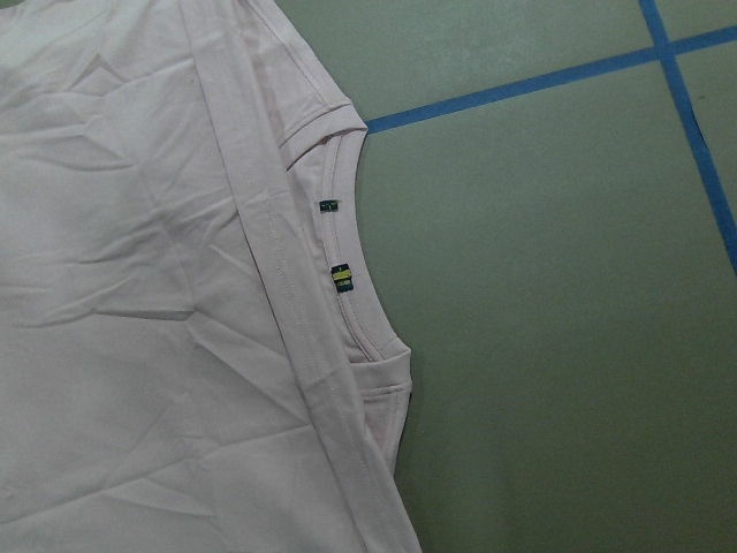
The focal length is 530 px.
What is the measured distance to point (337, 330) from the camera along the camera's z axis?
1.120 feet

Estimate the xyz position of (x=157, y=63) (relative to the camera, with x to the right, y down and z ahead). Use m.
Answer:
(-0.159, -0.158, 0.398)

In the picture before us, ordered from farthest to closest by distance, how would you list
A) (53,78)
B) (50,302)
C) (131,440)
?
(53,78)
(50,302)
(131,440)

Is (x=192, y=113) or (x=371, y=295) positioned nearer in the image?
(x=371, y=295)

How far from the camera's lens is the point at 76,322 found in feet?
1.20

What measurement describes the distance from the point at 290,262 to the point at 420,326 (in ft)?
0.31

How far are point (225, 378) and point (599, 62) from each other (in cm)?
32.2

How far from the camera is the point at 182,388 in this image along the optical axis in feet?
1.14

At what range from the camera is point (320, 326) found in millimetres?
341

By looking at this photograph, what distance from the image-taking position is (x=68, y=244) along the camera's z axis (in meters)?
0.38

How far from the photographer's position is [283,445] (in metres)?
0.33

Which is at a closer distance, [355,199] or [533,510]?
[533,510]

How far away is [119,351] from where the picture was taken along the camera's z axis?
35.6cm

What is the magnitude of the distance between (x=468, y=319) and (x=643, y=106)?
179mm

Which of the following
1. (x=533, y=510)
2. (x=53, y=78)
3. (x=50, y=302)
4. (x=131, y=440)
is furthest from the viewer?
(x=53, y=78)

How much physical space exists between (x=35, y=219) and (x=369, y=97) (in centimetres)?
25.7

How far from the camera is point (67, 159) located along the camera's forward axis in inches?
15.44

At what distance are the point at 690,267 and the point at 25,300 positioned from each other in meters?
0.44

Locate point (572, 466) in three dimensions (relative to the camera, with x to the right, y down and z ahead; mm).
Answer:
(118, 112, 311)

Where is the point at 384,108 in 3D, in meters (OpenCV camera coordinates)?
(0.010, -0.115, 0.368)

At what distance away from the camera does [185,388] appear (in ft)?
1.14

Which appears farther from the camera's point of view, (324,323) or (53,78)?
(53,78)

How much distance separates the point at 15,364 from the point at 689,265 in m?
0.44
